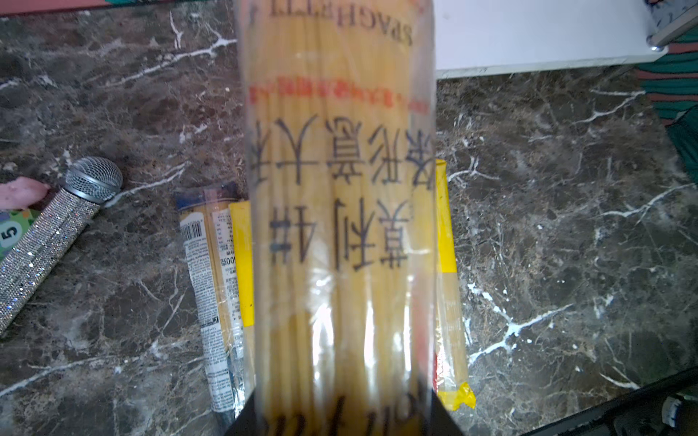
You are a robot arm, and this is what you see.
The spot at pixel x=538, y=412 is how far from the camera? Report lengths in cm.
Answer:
Roughly 31.9 cm.
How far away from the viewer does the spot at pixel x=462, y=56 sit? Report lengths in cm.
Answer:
Roughly 35.8 cm.
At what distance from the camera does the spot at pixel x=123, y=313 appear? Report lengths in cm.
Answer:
Roughly 30.3 cm.
